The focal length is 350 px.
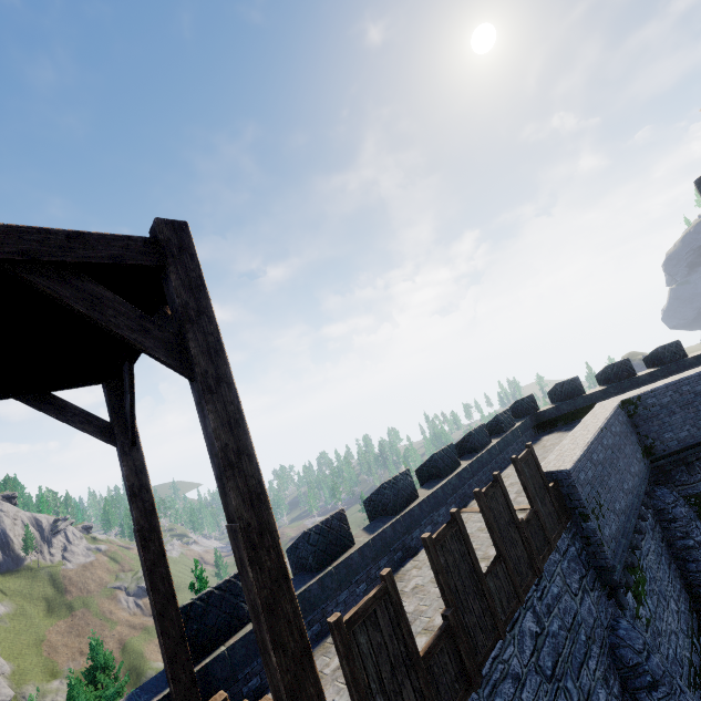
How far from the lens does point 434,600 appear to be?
757 centimetres

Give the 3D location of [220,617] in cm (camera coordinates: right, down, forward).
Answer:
(-252, 519, 690)

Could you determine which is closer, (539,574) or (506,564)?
(506,564)

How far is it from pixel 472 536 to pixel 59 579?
103m

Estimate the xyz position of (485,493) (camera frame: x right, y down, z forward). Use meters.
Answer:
(2.79, 2.96, 7.34)

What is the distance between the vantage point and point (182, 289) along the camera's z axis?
3.40 metres

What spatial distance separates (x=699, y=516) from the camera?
1469 centimetres

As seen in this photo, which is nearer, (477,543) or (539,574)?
(539,574)

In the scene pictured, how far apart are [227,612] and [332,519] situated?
3.04m

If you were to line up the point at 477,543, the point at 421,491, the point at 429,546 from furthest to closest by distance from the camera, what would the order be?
the point at 421,491, the point at 477,543, the point at 429,546

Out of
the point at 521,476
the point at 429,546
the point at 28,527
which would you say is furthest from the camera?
the point at 28,527

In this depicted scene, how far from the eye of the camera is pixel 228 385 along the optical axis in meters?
3.36

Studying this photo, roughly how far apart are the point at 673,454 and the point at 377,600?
1643 cm

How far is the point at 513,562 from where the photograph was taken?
7.17m

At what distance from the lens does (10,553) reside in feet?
247

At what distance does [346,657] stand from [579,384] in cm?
1978

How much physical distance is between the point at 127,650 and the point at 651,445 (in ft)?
299

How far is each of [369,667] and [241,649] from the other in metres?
3.57

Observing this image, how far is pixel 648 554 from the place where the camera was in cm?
1219

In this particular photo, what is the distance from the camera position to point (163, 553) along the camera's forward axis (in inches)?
227

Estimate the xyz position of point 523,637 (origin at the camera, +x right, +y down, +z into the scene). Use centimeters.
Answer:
(322, 536, 663)

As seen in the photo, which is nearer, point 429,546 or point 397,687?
point 397,687

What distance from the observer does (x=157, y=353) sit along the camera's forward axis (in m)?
3.14
